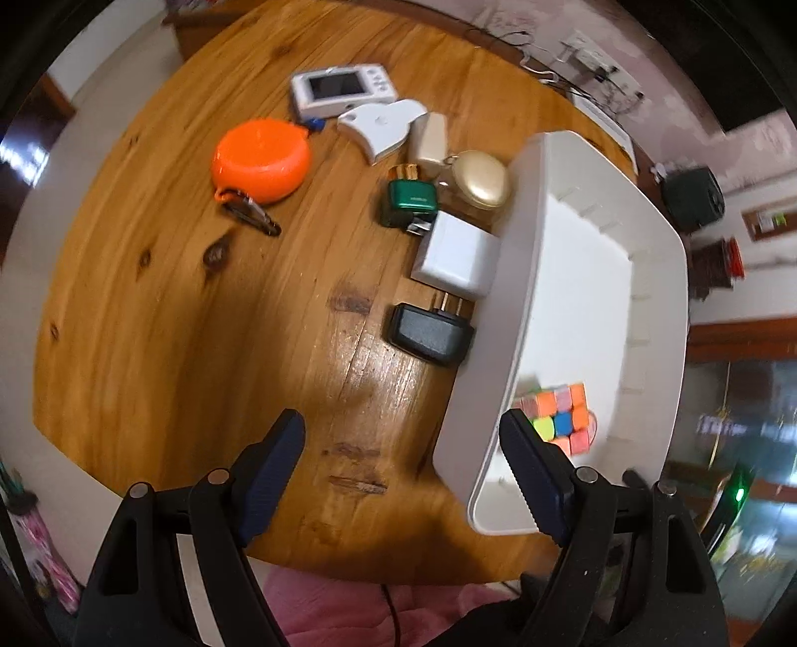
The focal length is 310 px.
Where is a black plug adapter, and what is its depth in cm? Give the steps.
Location: (430, 335)
Endpoints: (419, 359), (435, 309)
Size in pixels = √((435 - 419)² + (359 - 309)²) = 52 px
Real size ≈ 3.7 cm
Depth = focal length × real size / size in pixels = 310 × 3.7 / 52 = 22.1 cm
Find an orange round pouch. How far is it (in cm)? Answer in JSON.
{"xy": [258, 159], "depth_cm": 16.8}
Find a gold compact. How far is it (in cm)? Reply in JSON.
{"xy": [482, 179], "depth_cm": 21.0}
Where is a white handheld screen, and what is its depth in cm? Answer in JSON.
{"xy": [344, 91], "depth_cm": 20.7}
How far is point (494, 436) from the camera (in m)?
0.152
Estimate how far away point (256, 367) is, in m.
0.205
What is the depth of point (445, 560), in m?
0.233
